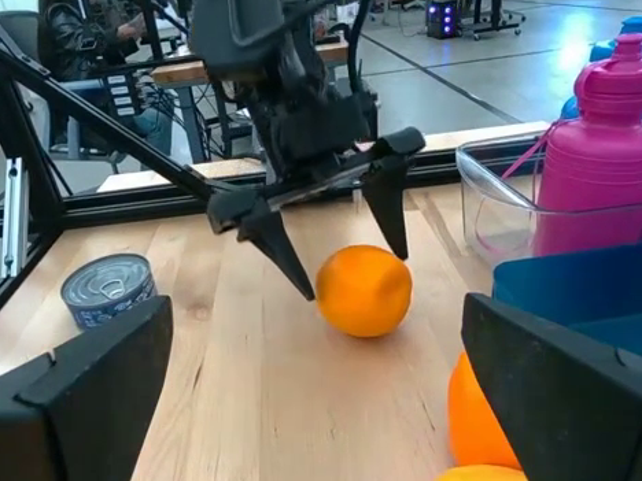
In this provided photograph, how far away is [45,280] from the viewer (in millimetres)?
482

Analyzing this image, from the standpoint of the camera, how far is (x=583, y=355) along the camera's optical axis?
0.08 meters

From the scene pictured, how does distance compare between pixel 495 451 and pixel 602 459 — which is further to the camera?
pixel 495 451

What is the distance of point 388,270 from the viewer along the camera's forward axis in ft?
1.13

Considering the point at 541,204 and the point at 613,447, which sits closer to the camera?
the point at 613,447

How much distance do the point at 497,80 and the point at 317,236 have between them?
4.01 m

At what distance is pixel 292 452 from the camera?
0.942ft

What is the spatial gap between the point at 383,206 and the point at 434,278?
10.2 cm

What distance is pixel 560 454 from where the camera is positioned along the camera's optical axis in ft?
0.27

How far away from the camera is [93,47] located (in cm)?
169.4

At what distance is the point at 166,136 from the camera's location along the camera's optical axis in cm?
199.1

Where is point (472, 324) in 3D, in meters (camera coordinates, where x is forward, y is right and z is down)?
(0.107, 0.035, 0.019)

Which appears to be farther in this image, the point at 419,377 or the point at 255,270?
the point at 255,270

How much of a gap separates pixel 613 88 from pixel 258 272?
33.0cm

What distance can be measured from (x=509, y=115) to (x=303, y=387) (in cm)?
325.5

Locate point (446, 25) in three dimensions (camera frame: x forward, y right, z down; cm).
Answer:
(552.5, 150.9, -261.3)

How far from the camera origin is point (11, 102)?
49.3 centimetres

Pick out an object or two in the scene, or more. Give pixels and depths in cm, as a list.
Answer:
- fruit (365, 291): 34.0 cm
